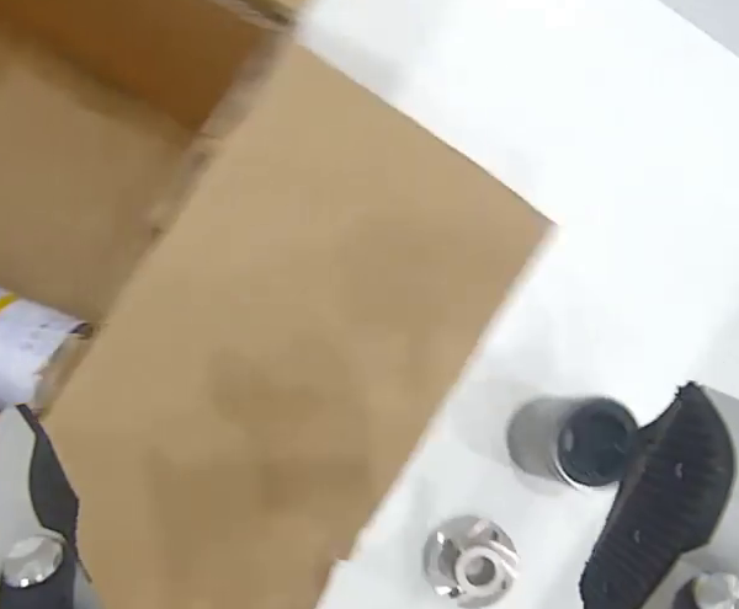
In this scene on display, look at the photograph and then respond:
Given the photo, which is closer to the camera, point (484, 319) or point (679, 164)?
point (484, 319)

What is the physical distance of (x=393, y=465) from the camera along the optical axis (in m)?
0.211

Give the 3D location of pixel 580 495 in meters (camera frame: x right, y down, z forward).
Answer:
(0.133, 0.122, 0.365)

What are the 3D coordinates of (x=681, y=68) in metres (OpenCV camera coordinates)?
(0.211, -0.161, 0.420)

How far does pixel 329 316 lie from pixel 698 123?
337 millimetres

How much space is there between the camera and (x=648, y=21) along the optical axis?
42.3cm

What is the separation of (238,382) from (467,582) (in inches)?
9.15

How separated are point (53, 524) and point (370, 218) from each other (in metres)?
0.154

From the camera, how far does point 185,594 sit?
0.192 meters

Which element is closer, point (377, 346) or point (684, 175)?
point (377, 346)

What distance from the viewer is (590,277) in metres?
0.390

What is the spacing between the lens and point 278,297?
0.210m

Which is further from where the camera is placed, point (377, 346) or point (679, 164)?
point (679, 164)

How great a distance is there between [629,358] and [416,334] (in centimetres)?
22.6

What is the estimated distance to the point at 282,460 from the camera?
20.4 cm

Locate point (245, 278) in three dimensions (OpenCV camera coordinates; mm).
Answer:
(-45, -8, 209)

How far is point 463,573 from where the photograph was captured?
35.0cm

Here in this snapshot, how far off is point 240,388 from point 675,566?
15.7 centimetres

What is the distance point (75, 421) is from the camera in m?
0.194

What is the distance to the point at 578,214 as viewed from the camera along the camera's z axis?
39.7 centimetres

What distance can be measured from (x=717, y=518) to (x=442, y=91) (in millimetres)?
371
